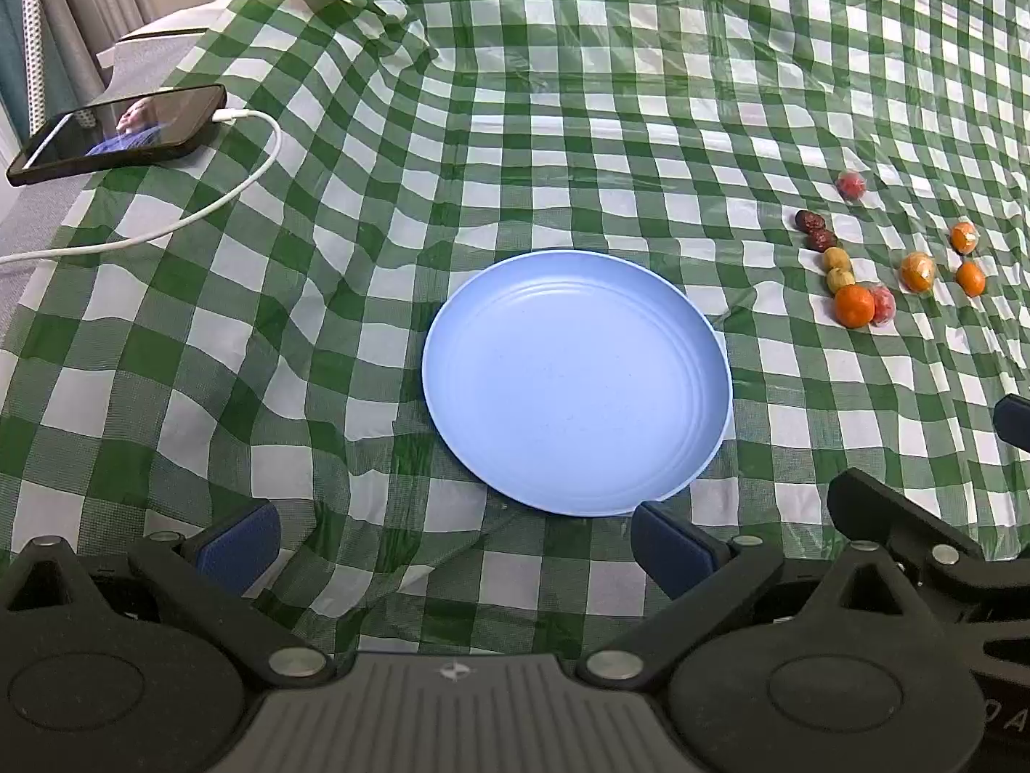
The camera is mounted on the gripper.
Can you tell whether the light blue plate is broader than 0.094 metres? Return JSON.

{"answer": true}

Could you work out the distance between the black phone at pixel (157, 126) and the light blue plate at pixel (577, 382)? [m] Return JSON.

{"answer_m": 0.319}

